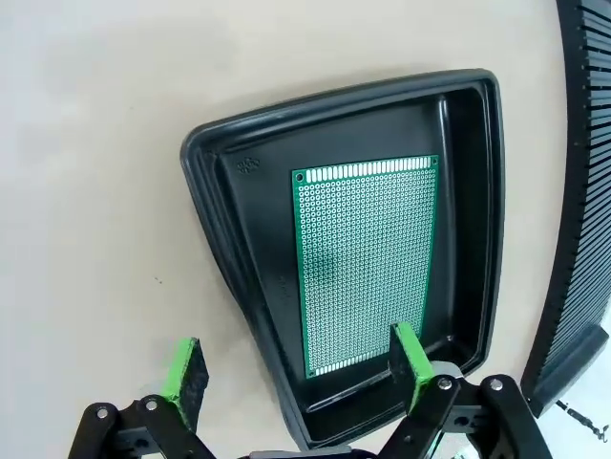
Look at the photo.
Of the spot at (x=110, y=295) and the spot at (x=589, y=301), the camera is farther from the spot at (x=589, y=301).
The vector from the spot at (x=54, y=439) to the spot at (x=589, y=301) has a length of 496 mm.
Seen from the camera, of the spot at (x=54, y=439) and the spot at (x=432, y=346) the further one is the spot at (x=432, y=346).
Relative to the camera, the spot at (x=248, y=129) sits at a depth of 99 mm.
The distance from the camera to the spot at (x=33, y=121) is 95 mm.
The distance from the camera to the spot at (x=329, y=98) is 106 mm.
